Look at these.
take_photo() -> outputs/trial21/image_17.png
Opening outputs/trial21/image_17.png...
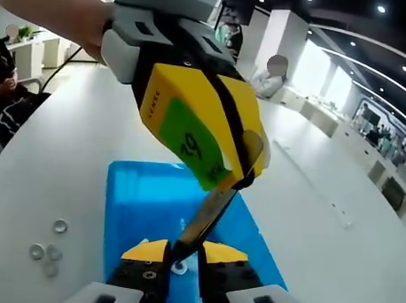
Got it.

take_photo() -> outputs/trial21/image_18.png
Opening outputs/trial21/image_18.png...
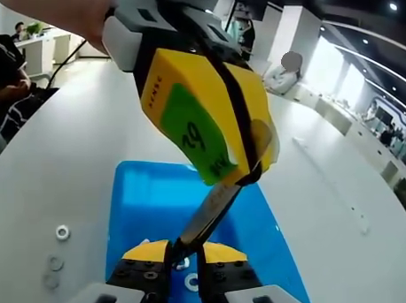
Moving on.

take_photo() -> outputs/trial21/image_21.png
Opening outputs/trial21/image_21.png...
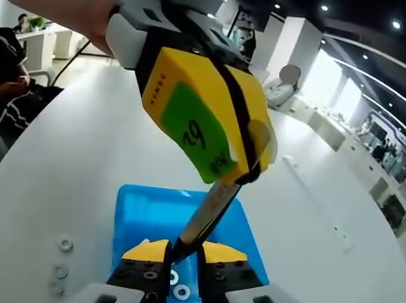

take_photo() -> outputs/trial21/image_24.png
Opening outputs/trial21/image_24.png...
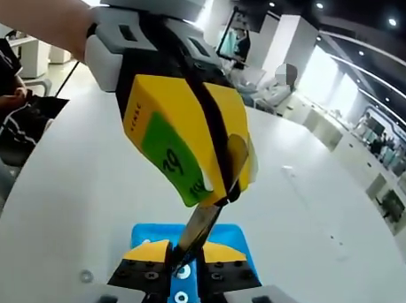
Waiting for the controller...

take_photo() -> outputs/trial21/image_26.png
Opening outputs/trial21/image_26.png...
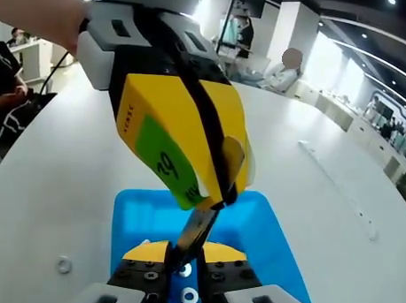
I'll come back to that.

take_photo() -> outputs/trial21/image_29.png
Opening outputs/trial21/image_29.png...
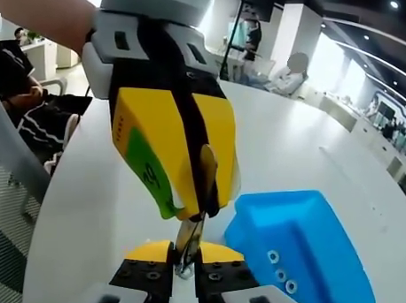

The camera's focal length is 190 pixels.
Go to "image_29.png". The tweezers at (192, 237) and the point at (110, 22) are 0.12 m apart.
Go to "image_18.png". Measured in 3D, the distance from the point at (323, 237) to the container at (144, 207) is 0.23 m.
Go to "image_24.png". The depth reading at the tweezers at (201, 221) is 0.07 m.
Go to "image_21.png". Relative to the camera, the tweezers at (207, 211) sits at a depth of 0.08 m.
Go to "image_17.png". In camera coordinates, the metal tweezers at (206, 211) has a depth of 0.08 m.
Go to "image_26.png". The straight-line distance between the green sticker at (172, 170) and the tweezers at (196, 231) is 0.03 m.
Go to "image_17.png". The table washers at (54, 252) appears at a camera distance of 0.10 m.
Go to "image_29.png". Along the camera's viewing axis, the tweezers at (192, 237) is 0.08 m out.
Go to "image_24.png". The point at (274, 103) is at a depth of 1.89 m.
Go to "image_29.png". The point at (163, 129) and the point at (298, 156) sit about 0.38 m from each other.
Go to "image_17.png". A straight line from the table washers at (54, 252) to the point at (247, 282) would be 0.15 m long.
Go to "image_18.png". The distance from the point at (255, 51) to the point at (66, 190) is 4.41 m.
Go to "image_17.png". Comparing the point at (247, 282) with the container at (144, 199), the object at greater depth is the container at (144, 199).
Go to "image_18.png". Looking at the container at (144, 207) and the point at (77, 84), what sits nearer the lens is the container at (144, 207).
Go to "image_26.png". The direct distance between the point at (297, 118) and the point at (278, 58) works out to 3.69 m.
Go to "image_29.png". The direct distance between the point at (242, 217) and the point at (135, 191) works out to 0.12 m.
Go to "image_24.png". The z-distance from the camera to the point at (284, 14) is 3.16 m.
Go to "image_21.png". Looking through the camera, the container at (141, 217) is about 0.16 m away.
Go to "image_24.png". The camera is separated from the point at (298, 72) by 3.71 m.
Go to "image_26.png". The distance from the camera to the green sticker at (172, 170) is 0.06 m.
